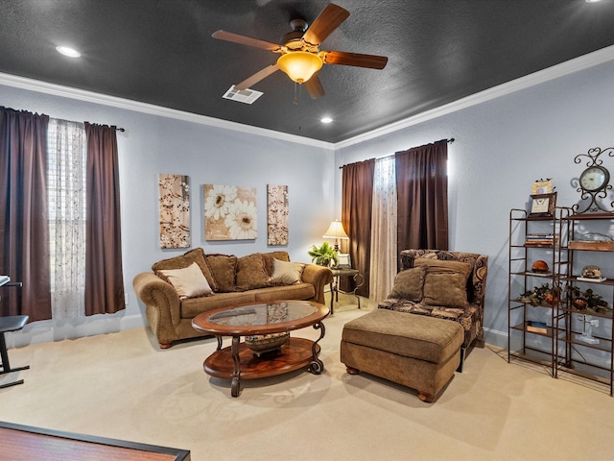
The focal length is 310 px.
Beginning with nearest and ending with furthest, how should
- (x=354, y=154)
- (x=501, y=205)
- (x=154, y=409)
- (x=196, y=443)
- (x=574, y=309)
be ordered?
(x=196, y=443), (x=154, y=409), (x=574, y=309), (x=501, y=205), (x=354, y=154)

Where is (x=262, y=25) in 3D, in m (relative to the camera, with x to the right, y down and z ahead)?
(-0.35, -1.59, 2.38)

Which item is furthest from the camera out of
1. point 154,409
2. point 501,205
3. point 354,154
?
point 354,154

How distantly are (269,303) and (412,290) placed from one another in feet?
5.14

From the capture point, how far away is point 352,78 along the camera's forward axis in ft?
10.5

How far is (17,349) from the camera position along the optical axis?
3.29m

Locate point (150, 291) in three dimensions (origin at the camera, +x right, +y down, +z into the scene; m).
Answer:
(-1.65, 0.64, 3.22)

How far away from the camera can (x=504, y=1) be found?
211 centimetres

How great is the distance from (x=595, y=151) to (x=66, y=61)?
5.00 meters

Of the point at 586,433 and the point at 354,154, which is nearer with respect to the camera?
the point at 586,433

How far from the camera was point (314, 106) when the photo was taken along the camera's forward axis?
3959mm

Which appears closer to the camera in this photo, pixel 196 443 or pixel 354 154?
pixel 196 443

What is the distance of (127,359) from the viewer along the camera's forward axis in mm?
3051

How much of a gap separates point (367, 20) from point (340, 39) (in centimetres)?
31

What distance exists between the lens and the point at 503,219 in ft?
11.2

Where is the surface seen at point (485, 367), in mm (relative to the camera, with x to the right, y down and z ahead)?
(1699, 1298, 2898)

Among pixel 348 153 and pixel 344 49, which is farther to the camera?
pixel 348 153

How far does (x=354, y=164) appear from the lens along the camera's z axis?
532 centimetres

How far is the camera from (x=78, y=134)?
359 centimetres

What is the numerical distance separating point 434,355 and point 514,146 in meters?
2.51

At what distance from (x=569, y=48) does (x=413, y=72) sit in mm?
1279

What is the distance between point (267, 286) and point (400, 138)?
9.69 feet

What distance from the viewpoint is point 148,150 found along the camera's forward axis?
4.05m
